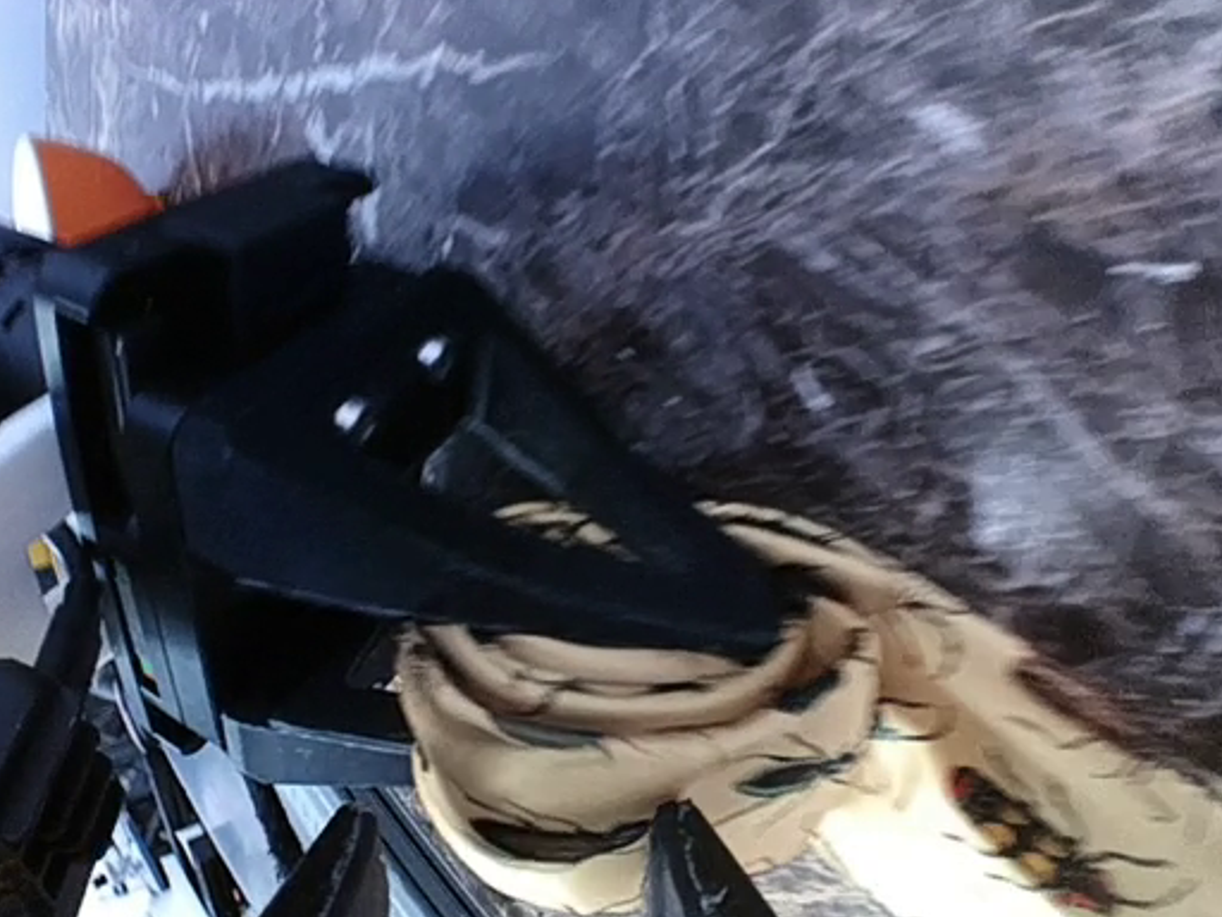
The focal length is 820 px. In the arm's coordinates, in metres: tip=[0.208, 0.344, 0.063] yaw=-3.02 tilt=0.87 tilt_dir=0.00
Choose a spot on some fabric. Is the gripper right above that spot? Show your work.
Fabric: at (903, 736)
Spot straight below the gripper: (763, 669)
Gap right in the picture: about 0.030 m
Gap up in the picture: about 0.009 m, ignoring height (the point only appears below the landing spot because of the viewpoint)
Picture right, in the arm's axes = (cos(yaw), sin(yaw)) = (cos(-3.02), sin(-3.02)) = (-0.993, -0.121)
Picture up, in the arm's axes = (-sin(yaw), cos(yaw)) = (0.121, -0.993)
Move = gap right * picture right + gap up * picture up = 0.030 * (-0.993, -0.121) + 0.009 * (0.121, -0.993) = (-0.029, -0.013) m
Goal = tip + move = (0.208, 0.344) + (-0.029, -0.013) = (0.179, 0.331) m
Length of the move = sqrt((-0.029)^2 + (-0.013)^2) = 0.032 m
Lined up (within 0.02 m)? 0.032 >= 0.02, so no
